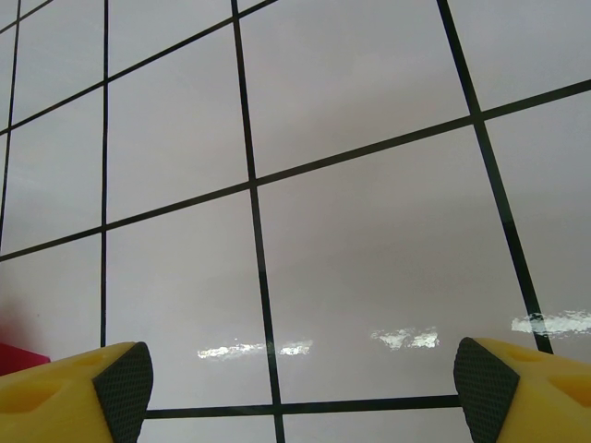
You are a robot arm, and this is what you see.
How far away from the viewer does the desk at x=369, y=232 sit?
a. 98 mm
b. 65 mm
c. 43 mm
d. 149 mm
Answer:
d. 149 mm
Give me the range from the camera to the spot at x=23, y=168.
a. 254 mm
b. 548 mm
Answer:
a. 254 mm
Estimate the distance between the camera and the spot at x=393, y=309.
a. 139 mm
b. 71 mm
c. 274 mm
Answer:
a. 139 mm
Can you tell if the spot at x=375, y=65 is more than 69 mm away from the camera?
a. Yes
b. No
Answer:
a. Yes
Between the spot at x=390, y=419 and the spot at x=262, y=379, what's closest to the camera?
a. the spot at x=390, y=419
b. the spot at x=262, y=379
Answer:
a. the spot at x=390, y=419
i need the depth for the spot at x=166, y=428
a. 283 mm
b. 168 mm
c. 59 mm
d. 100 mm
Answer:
b. 168 mm
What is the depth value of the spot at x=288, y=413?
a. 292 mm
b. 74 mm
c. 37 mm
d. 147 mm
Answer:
d. 147 mm
